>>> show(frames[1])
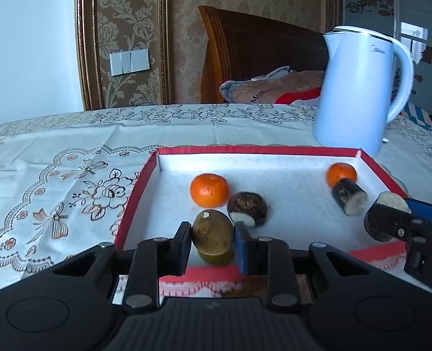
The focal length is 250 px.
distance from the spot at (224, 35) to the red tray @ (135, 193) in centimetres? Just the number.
114.2
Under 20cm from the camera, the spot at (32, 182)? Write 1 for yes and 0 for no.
0
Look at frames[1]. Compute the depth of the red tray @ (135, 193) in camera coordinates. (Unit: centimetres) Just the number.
25.2
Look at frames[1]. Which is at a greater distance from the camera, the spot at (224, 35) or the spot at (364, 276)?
spot at (224, 35)
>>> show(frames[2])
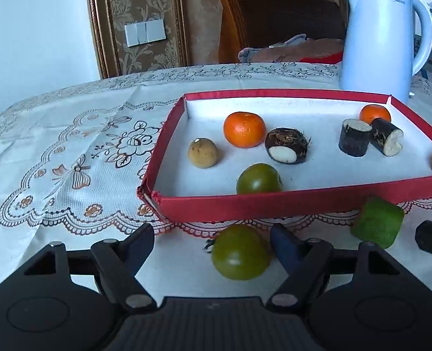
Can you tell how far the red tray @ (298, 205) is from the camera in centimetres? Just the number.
16.5
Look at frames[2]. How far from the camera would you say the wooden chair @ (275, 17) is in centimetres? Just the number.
122.6
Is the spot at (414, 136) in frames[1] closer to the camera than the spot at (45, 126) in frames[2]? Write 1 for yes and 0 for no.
0
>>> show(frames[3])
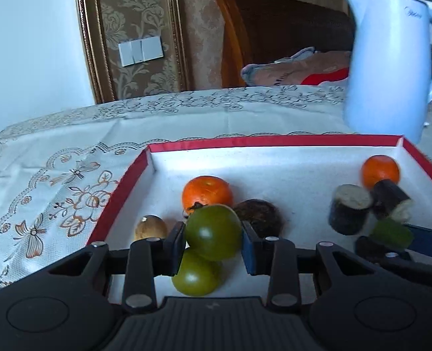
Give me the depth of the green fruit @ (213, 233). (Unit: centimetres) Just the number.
12.9
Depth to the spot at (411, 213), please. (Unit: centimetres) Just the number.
18.5
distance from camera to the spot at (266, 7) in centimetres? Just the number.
111.2
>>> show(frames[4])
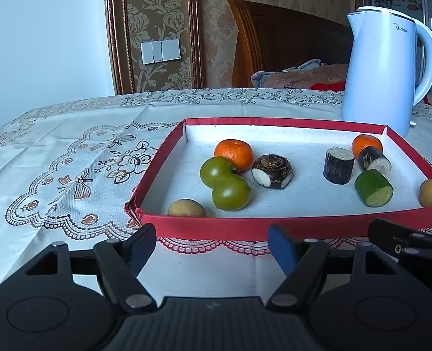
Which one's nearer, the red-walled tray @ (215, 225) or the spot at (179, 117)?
red-walled tray @ (215, 225)
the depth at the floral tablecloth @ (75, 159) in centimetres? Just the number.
32.9
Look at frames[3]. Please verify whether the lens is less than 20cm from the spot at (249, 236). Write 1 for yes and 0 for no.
1
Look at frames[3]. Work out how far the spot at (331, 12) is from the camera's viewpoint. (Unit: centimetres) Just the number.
161.9
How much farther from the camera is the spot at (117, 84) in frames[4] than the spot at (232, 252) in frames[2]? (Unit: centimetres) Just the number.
70.9
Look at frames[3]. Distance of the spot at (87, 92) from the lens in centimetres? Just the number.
77.0
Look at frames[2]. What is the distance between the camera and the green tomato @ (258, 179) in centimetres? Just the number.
17.4
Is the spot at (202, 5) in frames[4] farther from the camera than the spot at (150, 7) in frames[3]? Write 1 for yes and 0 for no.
1
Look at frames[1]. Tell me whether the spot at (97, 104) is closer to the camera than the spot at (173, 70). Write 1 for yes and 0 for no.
1
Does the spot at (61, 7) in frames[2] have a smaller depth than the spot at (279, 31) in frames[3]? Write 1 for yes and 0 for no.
1
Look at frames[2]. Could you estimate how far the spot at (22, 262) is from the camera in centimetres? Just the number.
14.3
